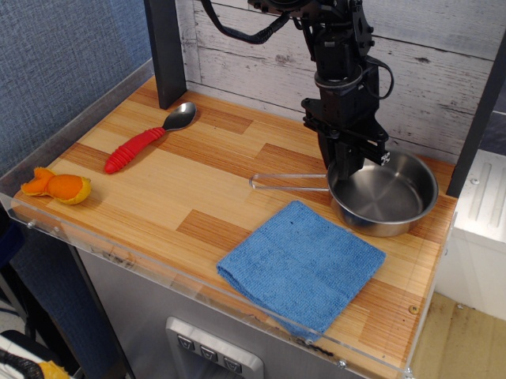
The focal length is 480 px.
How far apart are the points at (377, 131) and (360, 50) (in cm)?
7.0
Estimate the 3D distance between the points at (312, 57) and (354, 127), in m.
0.071
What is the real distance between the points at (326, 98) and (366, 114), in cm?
4.1
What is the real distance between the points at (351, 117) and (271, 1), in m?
0.149
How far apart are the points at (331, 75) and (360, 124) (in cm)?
5.3
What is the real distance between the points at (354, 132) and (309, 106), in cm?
6.2
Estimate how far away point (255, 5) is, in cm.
32.9
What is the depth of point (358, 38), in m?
0.372
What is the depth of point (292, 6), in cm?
30.2
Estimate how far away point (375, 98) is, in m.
0.433
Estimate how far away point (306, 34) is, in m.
0.385
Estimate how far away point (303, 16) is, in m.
0.350
